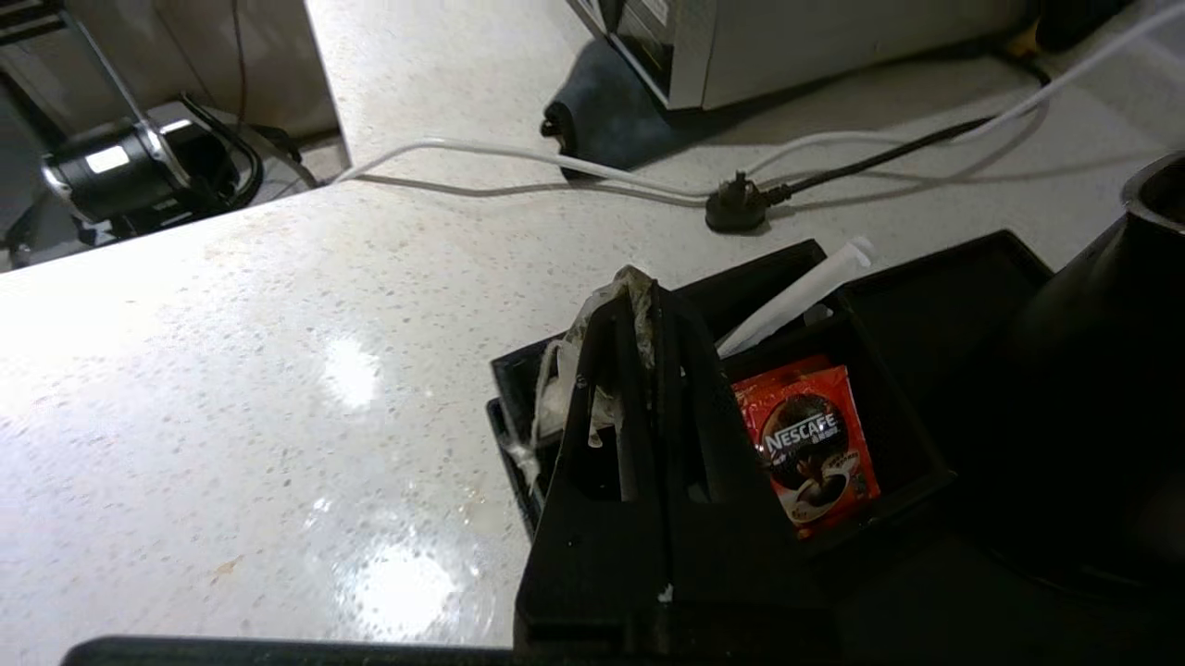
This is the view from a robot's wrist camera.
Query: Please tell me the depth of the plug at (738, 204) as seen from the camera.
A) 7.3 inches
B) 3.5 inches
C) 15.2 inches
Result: C)
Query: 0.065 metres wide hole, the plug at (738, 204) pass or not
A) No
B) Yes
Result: B)
